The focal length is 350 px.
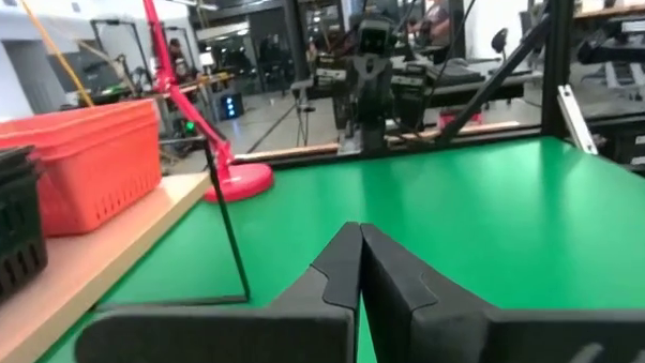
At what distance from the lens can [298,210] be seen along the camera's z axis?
0.589 metres

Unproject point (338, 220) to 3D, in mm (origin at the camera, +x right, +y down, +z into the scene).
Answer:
(24, 59, 531)

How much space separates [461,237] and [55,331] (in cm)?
40.3

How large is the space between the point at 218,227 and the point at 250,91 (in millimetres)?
5067

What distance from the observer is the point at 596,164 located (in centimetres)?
55.8

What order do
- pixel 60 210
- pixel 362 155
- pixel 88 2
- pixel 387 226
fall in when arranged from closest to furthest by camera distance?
1. pixel 60 210
2. pixel 387 226
3. pixel 362 155
4. pixel 88 2

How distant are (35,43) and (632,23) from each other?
5570 millimetres

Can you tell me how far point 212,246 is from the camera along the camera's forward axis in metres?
0.520

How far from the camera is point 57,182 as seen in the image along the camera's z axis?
21.9 centimetres

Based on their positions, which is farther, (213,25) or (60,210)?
(213,25)

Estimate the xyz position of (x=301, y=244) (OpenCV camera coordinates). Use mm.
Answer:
(-29, 87, 481)

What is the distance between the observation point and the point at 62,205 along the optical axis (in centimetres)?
22.7

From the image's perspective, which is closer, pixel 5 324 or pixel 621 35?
pixel 5 324

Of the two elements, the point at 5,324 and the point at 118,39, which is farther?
the point at 118,39

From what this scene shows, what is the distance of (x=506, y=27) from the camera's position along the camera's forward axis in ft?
13.058

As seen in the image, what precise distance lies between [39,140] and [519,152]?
71.2 centimetres

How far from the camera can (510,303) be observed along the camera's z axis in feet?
1.047

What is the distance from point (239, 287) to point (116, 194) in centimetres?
20.5

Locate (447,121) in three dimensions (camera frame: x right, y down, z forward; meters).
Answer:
(0.301, -0.144, 0.830)

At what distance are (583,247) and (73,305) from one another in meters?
0.457

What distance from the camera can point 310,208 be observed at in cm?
58.6

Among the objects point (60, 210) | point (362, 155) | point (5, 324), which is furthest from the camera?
point (362, 155)

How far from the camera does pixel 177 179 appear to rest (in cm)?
33.0
